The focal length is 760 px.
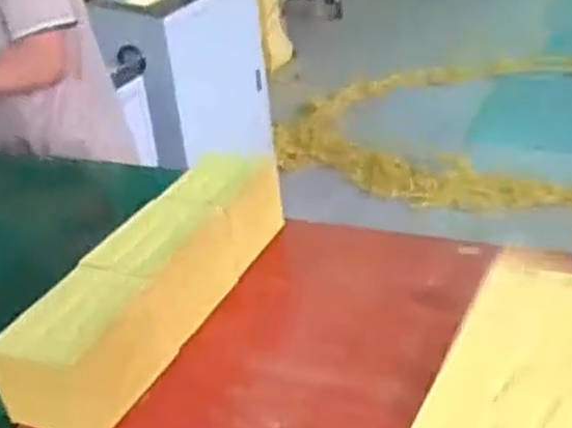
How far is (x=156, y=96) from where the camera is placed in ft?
8.107

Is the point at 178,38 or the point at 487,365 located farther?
the point at 178,38

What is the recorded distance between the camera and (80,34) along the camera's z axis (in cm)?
152.5

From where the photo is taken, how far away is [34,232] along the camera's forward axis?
1.706 meters

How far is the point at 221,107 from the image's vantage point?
276.9cm

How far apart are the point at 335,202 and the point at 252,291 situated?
1519 millimetres

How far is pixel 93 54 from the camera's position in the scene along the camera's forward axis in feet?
5.181

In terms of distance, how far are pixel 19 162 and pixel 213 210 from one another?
83.9 centimetres

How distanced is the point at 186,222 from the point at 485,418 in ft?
2.542

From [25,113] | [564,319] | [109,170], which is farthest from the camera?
[109,170]

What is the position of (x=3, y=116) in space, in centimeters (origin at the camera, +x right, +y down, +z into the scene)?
(-57.8, -20.0, 156.1)

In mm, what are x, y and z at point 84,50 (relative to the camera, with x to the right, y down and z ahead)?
(-408, -332, 1546)

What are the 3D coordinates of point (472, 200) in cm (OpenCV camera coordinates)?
(66.1, -4.7, 271.4)

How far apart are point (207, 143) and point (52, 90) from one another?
1158 millimetres

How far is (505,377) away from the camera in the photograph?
185 millimetres

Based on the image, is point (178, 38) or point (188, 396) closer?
point (188, 396)

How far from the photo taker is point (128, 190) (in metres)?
1.755

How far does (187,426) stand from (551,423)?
0.666m

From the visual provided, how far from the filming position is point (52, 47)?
1488 millimetres

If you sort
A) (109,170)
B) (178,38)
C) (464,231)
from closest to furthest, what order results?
(109,170) < (464,231) < (178,38)

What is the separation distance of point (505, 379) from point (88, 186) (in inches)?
62.91

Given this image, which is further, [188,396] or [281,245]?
[281,245]

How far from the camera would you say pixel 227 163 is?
104.9cm
